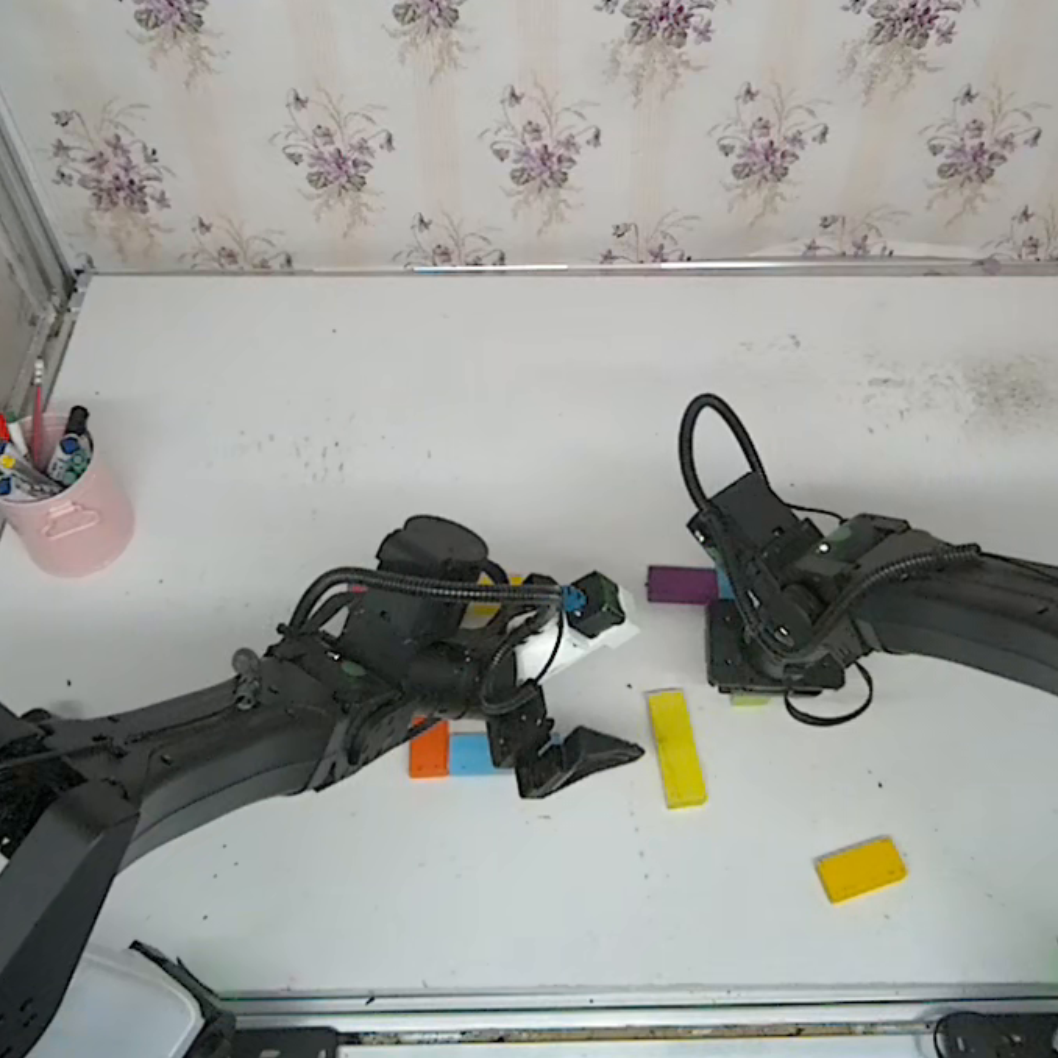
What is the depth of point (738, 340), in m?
1.185
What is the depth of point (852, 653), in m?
0.681
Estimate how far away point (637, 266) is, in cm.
127.8
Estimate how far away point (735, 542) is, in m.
0.754
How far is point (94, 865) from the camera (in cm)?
44.3
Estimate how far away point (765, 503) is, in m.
0.770
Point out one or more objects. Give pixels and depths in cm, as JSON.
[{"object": "yellow-orange block", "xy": [860, 869], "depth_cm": 83.9}, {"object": "yellow long block", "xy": [682, 768], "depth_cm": 88.4}, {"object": "pink pen cup", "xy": [81, 529], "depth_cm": 94.8}]
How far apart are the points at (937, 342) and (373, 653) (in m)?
0.731
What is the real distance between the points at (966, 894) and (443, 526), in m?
0.478
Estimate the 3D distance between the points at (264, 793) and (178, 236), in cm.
78.9
